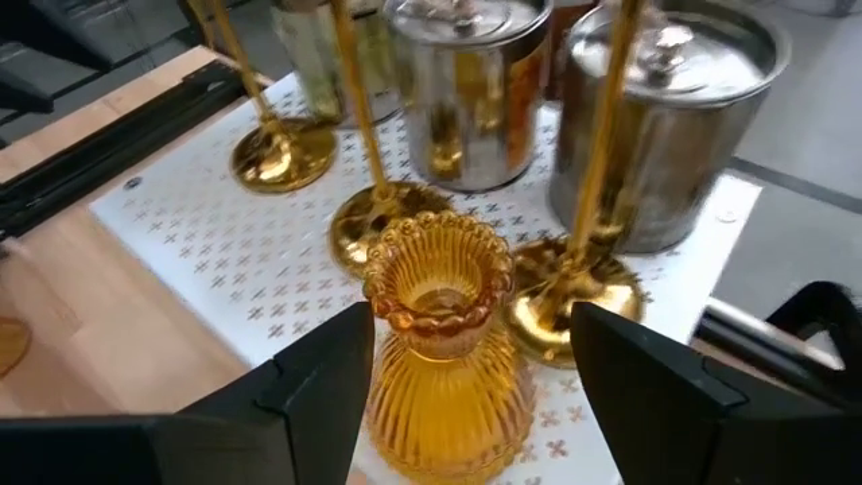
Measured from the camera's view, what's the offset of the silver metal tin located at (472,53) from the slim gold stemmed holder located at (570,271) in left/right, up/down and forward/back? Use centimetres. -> 4.1 cm left / 9.1 cm up / 0.1 cm forward
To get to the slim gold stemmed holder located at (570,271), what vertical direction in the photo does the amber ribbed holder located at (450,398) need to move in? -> up
